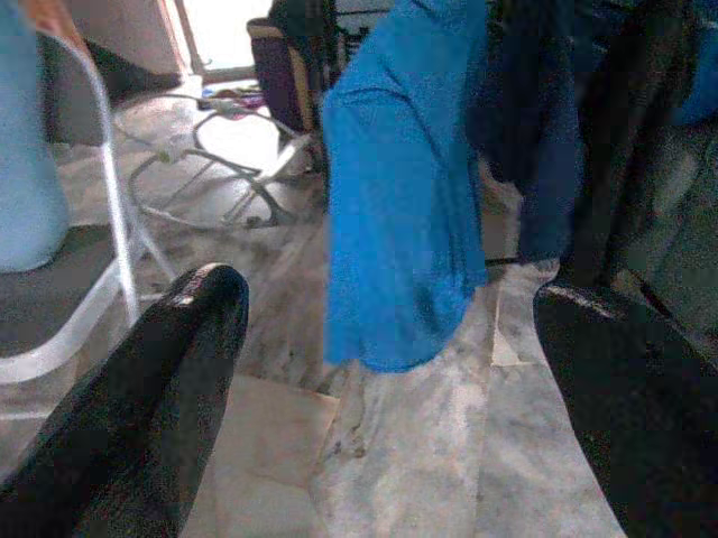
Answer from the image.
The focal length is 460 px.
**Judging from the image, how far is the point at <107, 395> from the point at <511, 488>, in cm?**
Roughly 88.0 cm

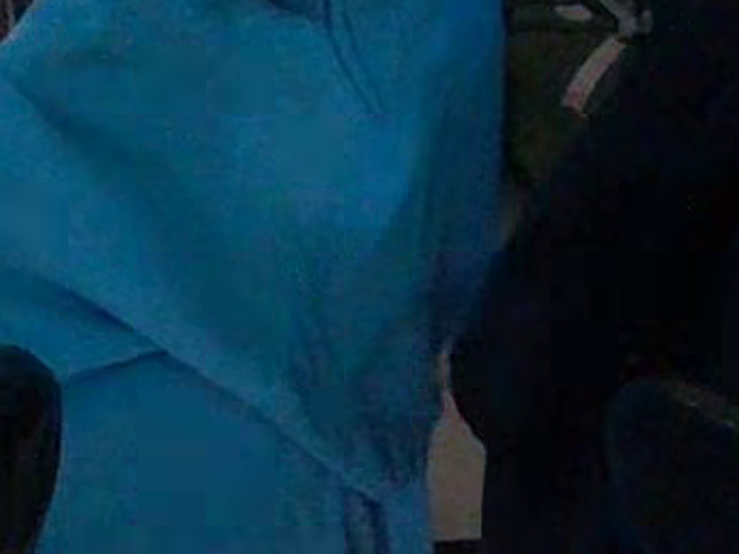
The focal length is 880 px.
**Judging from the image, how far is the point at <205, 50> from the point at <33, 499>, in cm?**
Roughly 16.0 cm

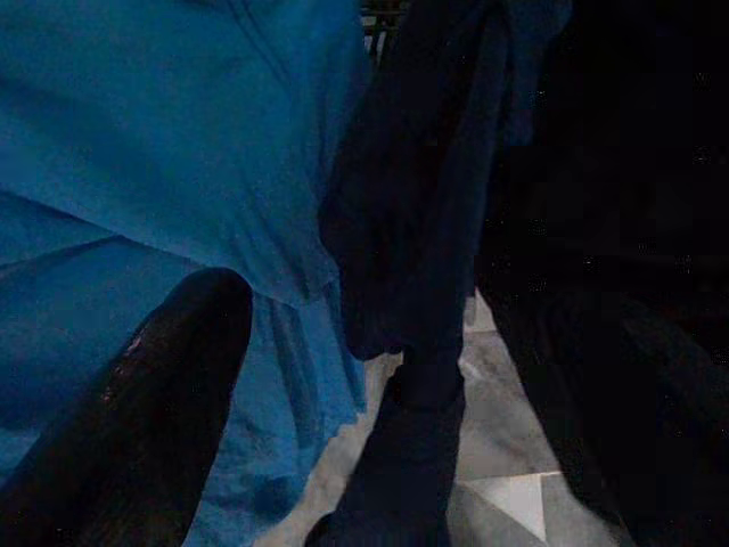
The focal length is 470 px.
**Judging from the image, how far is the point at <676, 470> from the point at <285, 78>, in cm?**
Roughly 23.5 cm

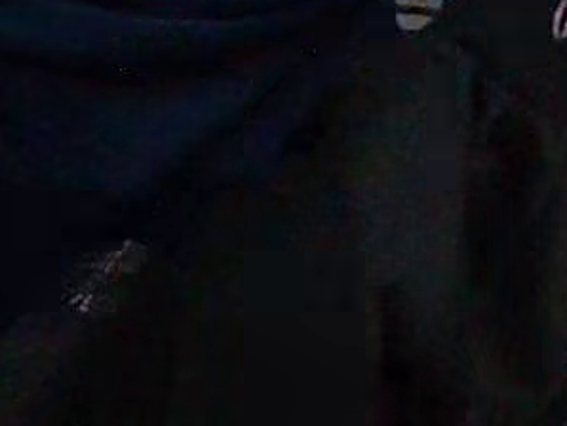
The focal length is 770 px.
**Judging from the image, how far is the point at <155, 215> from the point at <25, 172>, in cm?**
Roughly 3.9 cm

